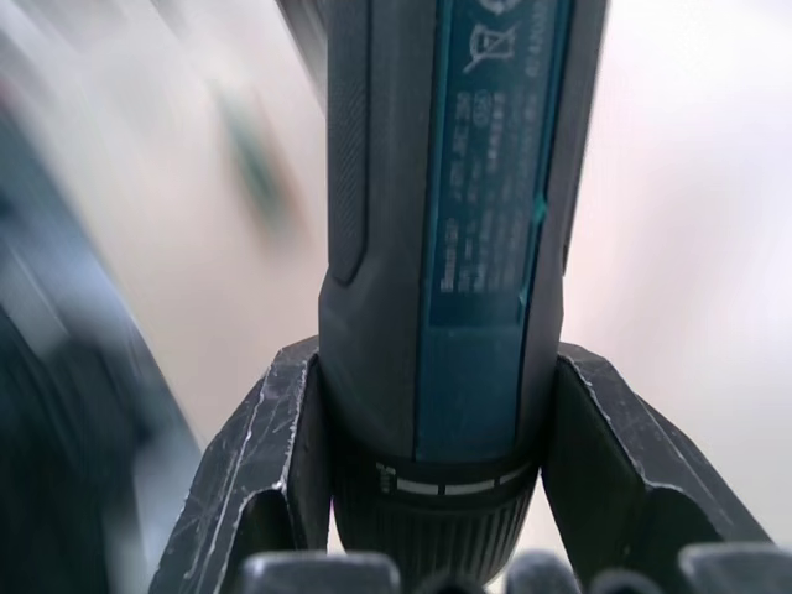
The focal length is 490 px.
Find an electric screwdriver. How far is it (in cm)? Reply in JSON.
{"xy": [460, 98], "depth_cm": 5.5}
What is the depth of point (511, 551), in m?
0.087
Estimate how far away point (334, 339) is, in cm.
6.9
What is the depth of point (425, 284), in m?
0.060
